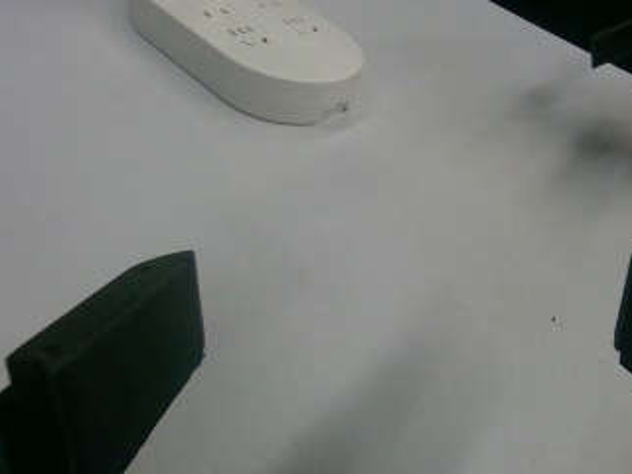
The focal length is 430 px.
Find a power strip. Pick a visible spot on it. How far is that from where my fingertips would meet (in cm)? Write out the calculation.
Where the fingertips would meet: pixel (405, 265), depth: about 11.4 cm
Power strip: pixel (277, 62), depth: about 24.9 cm
Forward = object depth - fingertip depth = 24.9 - 11.4 = 13.5 cm
Right of the fingertips: about -6.3 cm
Down from the fingertips: about -11.0 cm
Straight-line distance = sqrt(forward^2 + right^2 + down^2) = sqrt(13.5^2 + (-6.3)^2 + (-11.0)^2) = 18.5 cm
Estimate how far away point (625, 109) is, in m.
0.430
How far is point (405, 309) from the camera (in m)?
0.198
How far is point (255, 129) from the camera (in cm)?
25.3
